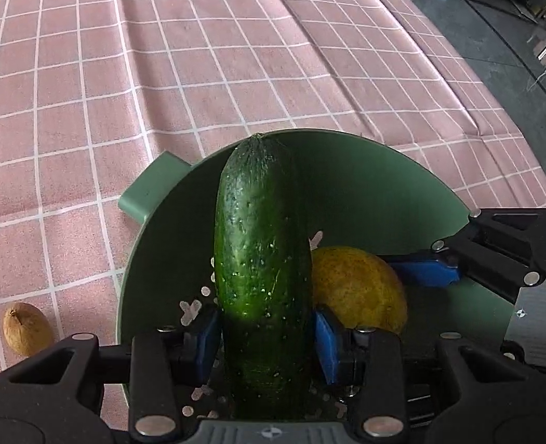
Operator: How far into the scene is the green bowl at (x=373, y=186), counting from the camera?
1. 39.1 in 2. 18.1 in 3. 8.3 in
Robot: 3. 8.3 in
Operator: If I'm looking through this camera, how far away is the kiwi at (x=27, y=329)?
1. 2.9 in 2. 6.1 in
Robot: 2. 6.1 in
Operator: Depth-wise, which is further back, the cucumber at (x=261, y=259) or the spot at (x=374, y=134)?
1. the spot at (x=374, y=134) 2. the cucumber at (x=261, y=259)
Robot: 1. the spot at (x=374, y=134)
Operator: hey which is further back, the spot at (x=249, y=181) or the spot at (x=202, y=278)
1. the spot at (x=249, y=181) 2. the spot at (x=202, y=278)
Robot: 2. the spot at (x=202, y=278)
